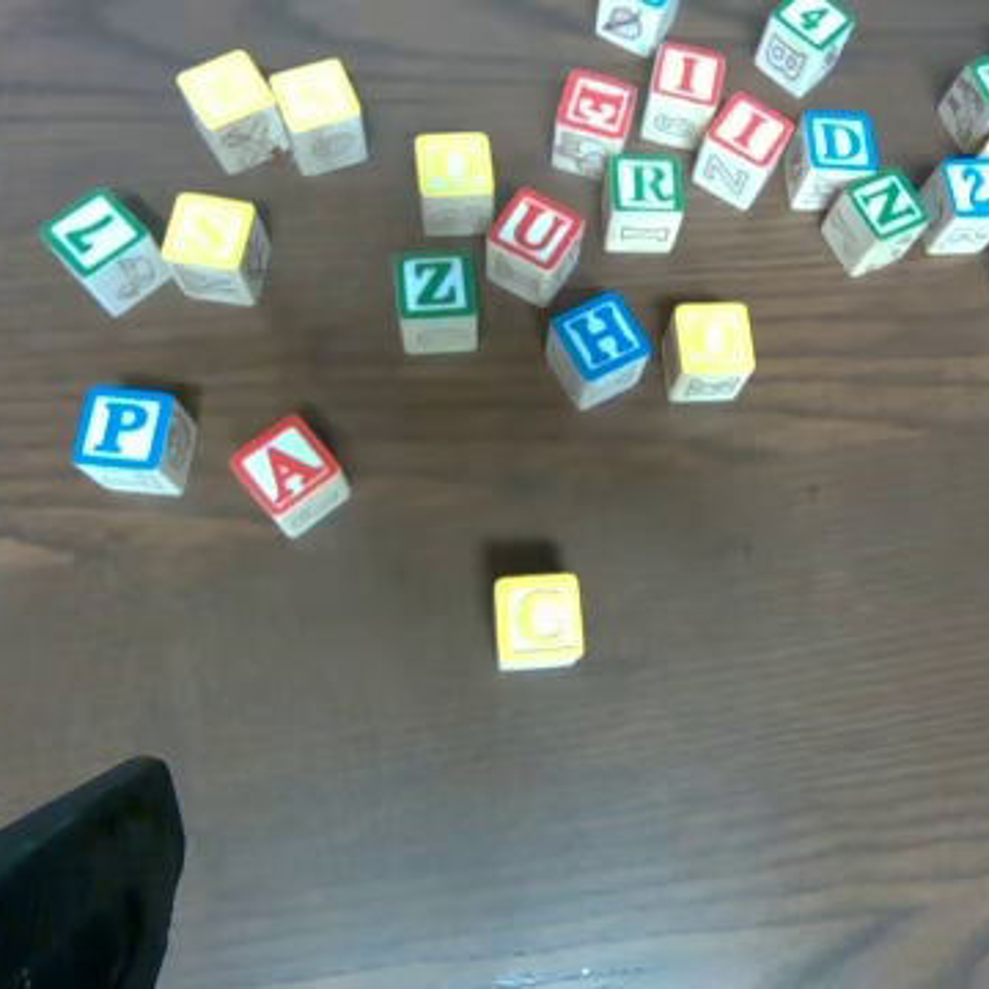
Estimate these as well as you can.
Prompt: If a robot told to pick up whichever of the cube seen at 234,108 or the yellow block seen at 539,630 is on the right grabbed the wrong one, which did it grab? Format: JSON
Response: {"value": "the cube"}

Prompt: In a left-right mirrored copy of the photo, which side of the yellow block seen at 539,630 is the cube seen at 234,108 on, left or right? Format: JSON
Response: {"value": "right"}

